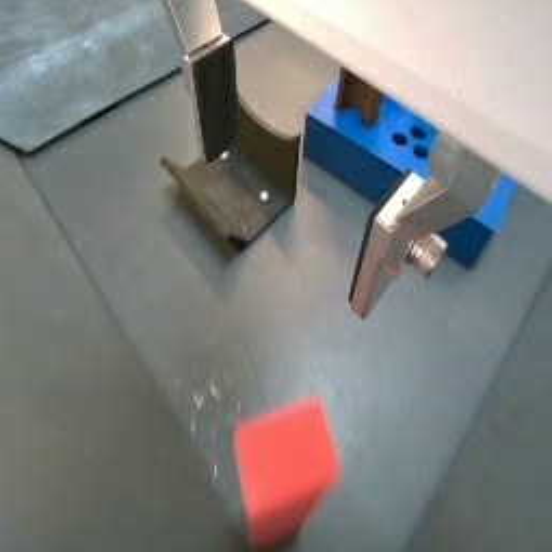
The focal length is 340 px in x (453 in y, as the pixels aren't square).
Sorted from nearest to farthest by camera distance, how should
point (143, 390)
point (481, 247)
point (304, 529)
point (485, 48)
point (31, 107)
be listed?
point (485, 48)
point (304, 529)
point (143, 390)
point (481, 247)
point (31, 107)

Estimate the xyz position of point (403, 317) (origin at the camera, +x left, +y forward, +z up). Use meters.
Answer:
(-0.131, 0.348, -0.032)

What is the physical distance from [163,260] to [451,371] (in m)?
0.30

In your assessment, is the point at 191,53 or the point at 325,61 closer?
the point at 191,53

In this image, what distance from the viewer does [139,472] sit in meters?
0.23

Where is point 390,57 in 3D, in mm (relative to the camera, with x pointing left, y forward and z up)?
(-25, 73, 36)

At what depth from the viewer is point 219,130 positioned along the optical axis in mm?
161

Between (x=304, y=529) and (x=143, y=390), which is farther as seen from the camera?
(x=143, y=390)

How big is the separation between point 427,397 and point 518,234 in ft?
0.69

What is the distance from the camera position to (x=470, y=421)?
30.5 centimetres

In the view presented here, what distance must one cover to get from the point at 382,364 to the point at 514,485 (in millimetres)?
117

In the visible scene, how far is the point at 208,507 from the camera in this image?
9.83 inches

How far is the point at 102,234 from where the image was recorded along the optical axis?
0.38 m

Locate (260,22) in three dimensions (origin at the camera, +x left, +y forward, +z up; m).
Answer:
(0.027, 0.592, 0.336)

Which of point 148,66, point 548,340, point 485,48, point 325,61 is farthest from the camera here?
point 325,61

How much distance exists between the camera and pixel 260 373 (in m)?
0.32

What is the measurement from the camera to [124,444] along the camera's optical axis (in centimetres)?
24.2

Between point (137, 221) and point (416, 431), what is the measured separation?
1.103 ft

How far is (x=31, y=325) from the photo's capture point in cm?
26.2

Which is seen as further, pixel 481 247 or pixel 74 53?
pixel 74 53

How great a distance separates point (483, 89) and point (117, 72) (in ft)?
1.74

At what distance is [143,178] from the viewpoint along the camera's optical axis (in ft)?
1.39

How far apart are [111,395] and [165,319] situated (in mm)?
85
